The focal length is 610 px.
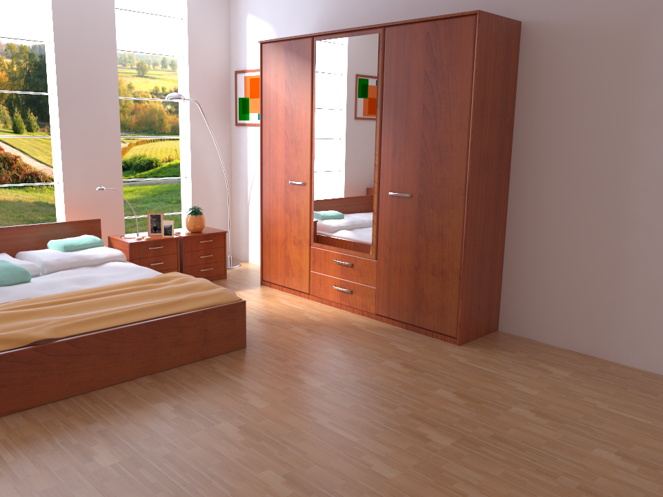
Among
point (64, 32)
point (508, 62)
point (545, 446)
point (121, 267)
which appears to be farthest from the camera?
point (64, 32)

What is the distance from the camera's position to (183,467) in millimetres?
2399

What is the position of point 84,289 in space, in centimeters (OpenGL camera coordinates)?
(-147, -25, -365)

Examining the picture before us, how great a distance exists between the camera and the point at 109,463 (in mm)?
2414

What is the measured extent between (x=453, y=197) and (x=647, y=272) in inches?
45.6

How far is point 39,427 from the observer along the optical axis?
2696 millimetres

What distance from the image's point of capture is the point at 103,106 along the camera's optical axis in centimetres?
513

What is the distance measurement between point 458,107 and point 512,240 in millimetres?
963

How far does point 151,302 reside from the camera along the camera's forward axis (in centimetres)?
346

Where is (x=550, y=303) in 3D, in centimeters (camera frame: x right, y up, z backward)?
(138, -35, -384)

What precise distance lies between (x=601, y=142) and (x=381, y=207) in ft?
4.61

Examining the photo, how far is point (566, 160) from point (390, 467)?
2203 millimetres

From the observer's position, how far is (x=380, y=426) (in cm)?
276

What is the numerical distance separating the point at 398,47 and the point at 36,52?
180 inches

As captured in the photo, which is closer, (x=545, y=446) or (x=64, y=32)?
(x=545, y=446)

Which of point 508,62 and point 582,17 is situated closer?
point 582,17

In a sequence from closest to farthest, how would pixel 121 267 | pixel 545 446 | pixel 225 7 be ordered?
pixel 545 446 < pixel 121 267 < pixel 225 7

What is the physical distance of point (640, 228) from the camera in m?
3.41

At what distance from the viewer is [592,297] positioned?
3.65 m

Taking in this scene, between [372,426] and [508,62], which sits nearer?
[372,426]

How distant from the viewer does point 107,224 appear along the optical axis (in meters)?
5.31

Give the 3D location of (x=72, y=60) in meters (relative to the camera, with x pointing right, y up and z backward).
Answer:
(-2.07, 1.51, -4.90)

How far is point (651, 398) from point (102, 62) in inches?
183
